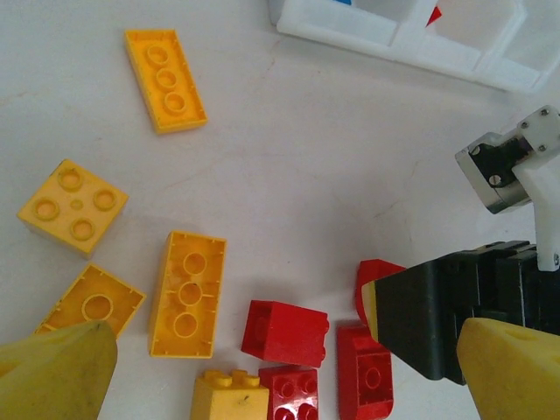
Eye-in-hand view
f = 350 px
(1) which direction does the red lego @ <284, 332> need to be dragged to reach the yellow brick @ <184, 318>, right or left?
Solution: left
(2) To get to the red lego @ <284, 332>, must the yellow lego @ <158, 60> move right or left in the picture?
Solution: right
(3) Based on the photo, is the red lego @ <284, 332> too wide to grip with fingers that open to 6 centimeters? Return a boolean.
Solution: false
(4) Does the yellow brick @ <184, 318> stay within the width that fits between gripper fingers opened to 2 centimeters? Return a boolean.
Solution: false
(5) Should the red lego @ <284, 332> go down or up in the frame in order to reach the yellow lego @ <158, 60>?
Solution: up
(6) Moving the yellow brick @ <184, 318> toward the yellow lego @ <158, 60>: up or down, as seen in the picture?
Solution: up
